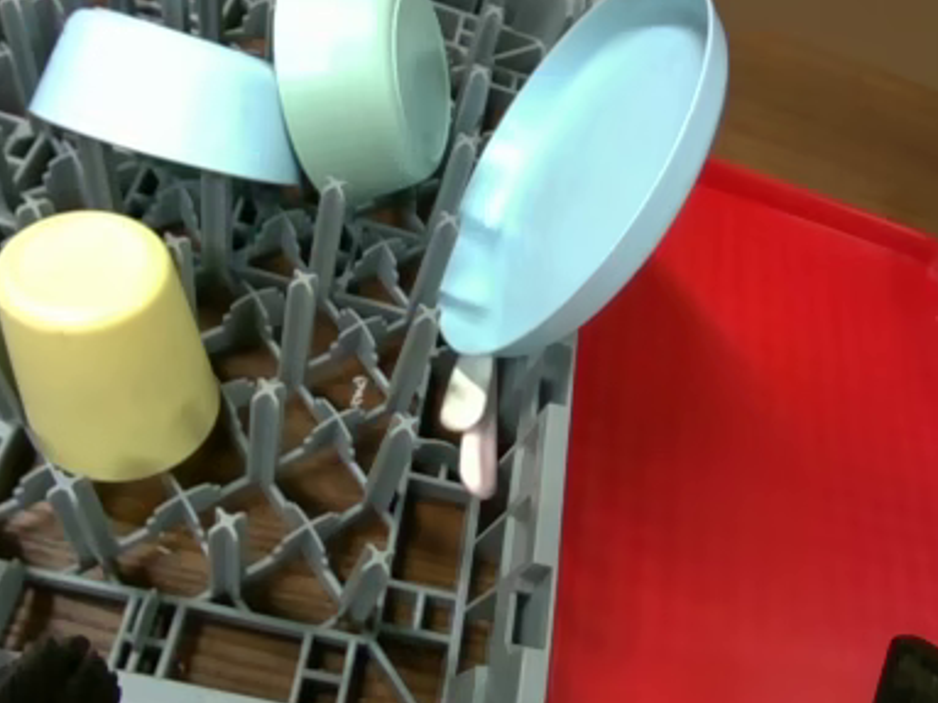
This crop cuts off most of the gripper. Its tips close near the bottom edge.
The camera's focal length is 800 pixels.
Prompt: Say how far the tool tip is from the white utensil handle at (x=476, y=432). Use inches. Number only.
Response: 10.3

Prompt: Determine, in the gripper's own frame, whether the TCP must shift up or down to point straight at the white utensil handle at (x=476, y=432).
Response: down

